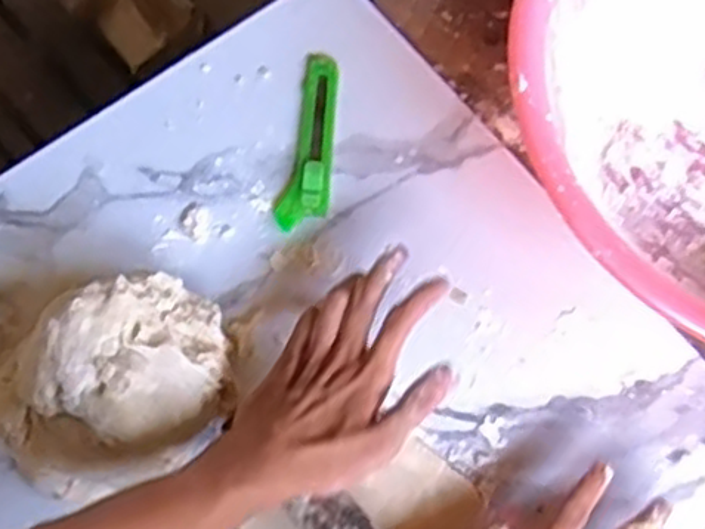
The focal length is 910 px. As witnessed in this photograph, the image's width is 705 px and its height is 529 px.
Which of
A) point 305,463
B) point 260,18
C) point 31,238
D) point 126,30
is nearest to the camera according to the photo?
point 305,463

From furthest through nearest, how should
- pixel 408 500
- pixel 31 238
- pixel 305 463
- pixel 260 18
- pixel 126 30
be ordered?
pixel 126 30, pixel 260 18, pixel 31 238, pixel 408 500, pixel 305 463

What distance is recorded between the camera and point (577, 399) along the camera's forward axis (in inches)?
24.39

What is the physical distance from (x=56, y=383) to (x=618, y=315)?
37.8 centimetres

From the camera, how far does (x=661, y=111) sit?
70.2cm

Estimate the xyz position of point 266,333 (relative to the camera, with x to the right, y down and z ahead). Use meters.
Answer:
(-0.059, 0.047, 0.625)

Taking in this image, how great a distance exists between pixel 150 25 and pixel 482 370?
28.19 inches

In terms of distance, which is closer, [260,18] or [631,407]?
[631,407]

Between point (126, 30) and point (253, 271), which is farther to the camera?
point (126, 30)

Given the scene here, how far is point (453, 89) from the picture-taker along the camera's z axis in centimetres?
71.3

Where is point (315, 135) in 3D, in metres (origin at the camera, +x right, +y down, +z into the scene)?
(-0.027, -0.095, 0.673)

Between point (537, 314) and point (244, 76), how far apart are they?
0.928ft

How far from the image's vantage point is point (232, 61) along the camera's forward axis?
70.1cm

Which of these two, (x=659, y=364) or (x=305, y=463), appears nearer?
(x=305, y=463)

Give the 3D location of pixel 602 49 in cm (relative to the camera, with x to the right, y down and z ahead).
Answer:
(19.1, -16.5, 70.4)

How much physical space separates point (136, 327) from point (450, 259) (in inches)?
8.94

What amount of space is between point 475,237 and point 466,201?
0.092 ft

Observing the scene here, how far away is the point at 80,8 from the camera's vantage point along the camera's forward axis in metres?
1.114

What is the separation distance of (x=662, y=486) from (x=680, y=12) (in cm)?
36.6

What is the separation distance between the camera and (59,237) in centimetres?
64.9

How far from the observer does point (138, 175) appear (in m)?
0.667

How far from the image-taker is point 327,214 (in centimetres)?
65.6

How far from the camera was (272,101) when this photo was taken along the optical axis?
691 mm
